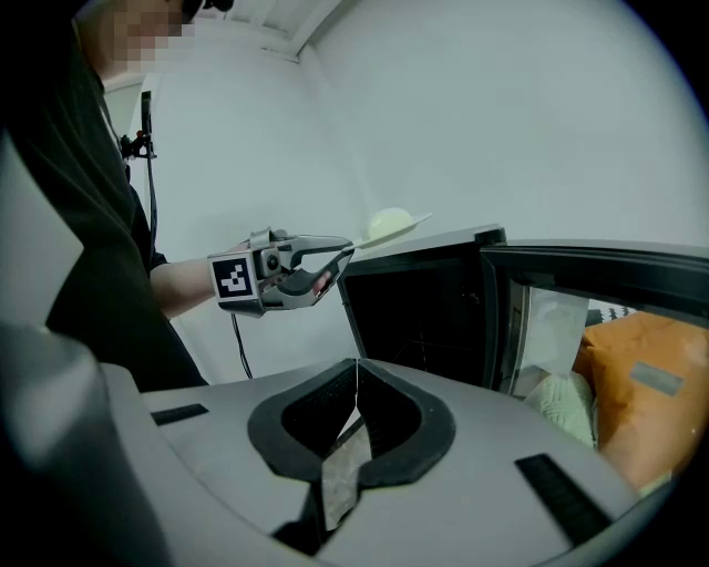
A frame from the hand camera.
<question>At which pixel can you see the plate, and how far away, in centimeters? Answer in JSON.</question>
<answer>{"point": [393, 234], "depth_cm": 23.6}</answer>
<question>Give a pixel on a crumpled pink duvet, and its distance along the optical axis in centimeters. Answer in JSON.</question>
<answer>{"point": null, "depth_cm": null}</answer>
